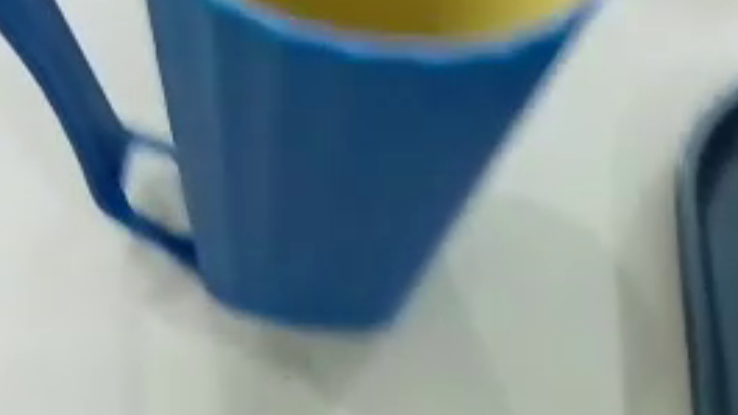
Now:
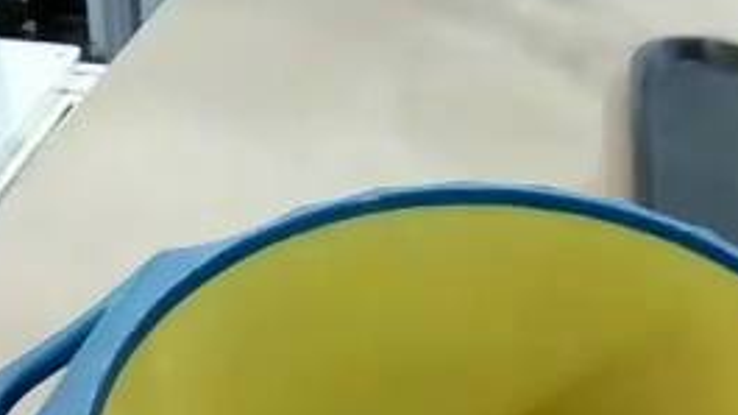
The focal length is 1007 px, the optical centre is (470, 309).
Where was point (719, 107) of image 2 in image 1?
out of view
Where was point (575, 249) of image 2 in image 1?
moved
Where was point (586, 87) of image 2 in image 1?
out of view
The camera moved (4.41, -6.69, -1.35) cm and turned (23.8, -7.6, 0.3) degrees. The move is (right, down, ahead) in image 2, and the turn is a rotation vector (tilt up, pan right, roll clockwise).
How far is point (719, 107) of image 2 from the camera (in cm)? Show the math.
In image 1: out of view, so can't triangulate
Depth ≈ 57.1 cm
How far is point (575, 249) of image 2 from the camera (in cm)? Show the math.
In image 1: it moved, so can't triangulate
Depth ≈ 12.6 cm
